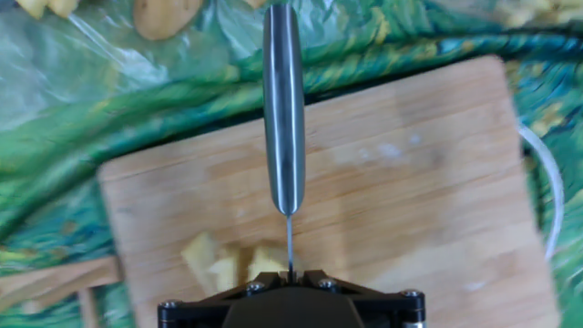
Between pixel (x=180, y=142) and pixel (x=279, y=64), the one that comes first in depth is pixel (x=279, y=64).
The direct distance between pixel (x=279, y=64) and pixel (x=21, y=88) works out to 27.9 cm.
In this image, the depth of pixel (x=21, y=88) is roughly 33.1 cm.
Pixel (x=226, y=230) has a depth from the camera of 32.5 cm.
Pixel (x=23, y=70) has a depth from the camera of 33.0 cm.
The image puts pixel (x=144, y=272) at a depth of 32.2 cm.
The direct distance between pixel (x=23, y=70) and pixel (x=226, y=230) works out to 20.8 cm.
